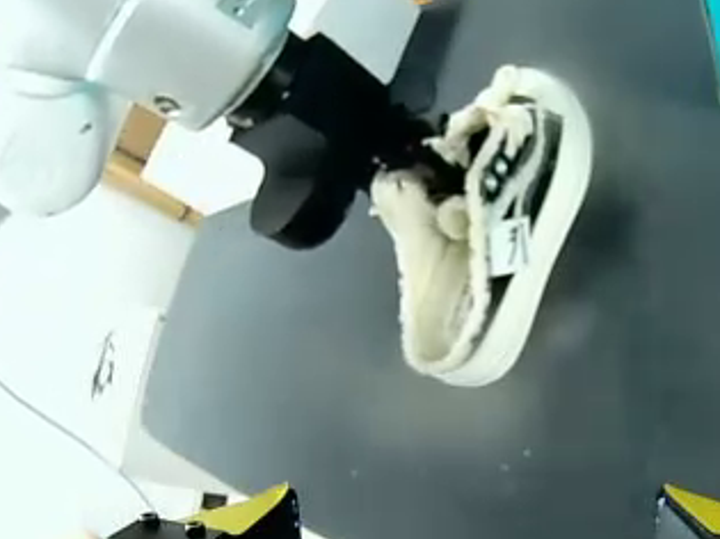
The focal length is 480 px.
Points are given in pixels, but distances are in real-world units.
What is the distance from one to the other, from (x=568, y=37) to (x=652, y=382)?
355 mm

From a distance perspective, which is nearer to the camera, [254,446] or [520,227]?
[520,227]

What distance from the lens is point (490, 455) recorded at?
0.295m

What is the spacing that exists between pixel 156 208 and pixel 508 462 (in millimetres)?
1499

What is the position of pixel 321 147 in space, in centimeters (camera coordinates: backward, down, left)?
(-26.1, -6.7, 2.3)

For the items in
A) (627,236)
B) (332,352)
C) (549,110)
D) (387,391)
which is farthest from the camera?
(332,352)

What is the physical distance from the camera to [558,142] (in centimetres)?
31.2

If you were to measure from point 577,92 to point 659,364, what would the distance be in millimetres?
255

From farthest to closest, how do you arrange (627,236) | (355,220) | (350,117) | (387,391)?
(355,220) → (387,391) → (627,236) → (350,117)

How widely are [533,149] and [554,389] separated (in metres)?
0.161

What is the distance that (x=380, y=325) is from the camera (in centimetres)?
41.4

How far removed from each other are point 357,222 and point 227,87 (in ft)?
0.925

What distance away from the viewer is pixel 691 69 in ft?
1.004

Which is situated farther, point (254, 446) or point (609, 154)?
point (254, 446)

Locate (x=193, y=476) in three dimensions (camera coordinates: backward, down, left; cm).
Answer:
(-130.2, 58.7, 53.1)

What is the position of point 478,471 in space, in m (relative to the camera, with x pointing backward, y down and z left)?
(-0.296, 0.135, -0.076)

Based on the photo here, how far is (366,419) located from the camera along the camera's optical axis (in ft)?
1.255

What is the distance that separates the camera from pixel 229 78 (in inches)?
8.77

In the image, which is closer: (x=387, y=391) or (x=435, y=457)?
(x=435, y=457)

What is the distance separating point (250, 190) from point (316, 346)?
309 mm

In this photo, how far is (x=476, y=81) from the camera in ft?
1.559

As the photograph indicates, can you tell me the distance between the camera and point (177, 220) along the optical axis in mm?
1588

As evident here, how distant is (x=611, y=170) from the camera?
32.1 centimetres
